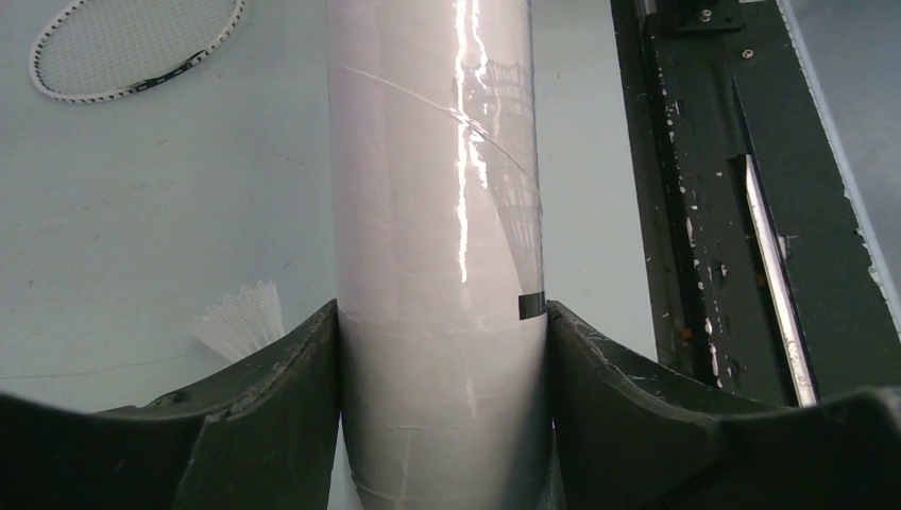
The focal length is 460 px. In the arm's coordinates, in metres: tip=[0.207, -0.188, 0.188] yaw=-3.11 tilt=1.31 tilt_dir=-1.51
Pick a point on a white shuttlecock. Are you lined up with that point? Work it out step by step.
White shuttlecock: at (239, 326)
Going straight down, the gripper lands at: (447, 311)
Error right in the picture: about -0.181 m
Error up in the picture: about 0.050 m, ignoring height (the point only appears below the landing spot because of the viewpoint)
Picture right, in the arm's axes = (cos(yaw), sin(yaw)) = (cos(-3.11), sin(-3.11)) = (-1.000, -0.032)
Picture up, in the arm's axes = (-sin(yaw), cos(yaw)) = (0.032, -1.000)
Move = error right * picture right + error up * picture up = -0.181 * (-1.000, -0.032) + 0.050 * (0.032, -1.000) = (0.183, -0.044) m
Goal = tip + move = (0.207, -0.188) + (0.183, -0.044) = (0.390, -0.232) m
Distance to move = sqrt(0.183^2 + (-0.044)^2) = 0.188 m
Lined up (within 0.02 m)? 0.188 >= 0.02, so no
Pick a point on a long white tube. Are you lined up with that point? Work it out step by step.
Long white tube: at (429, 58)
Going straight down, the gripper lands at: (447, 311)
Error right in the picture: about 0.003 m
Error up in the picture: about 0.042 m
Picture right, in the arm's axes = (cos(yaw), sin(yaw)) = (cos(-3.11), sin(-3.11)) = (-1.000, -0.032)
Picture up, in the arm's axes = (-sin(yaw), cos(yaw)) = (0.032, -1.000)
Move = error right * picture right + error up * picture up = 0.003 * (-1.000, -0.032) + 0.042 * (0.032, -1.000) = (-0.002, -0.042) m
Goal = tip + move = (0.207, -0.188) + (-0.002, -0.042) = (0.205, -0.230) m
Distance to move = sqrt((-0.002)^2 + (-0.042)^2) = 0.042 m
Lined up (within 0.02 m)? 0.042 >= 0.02, so no
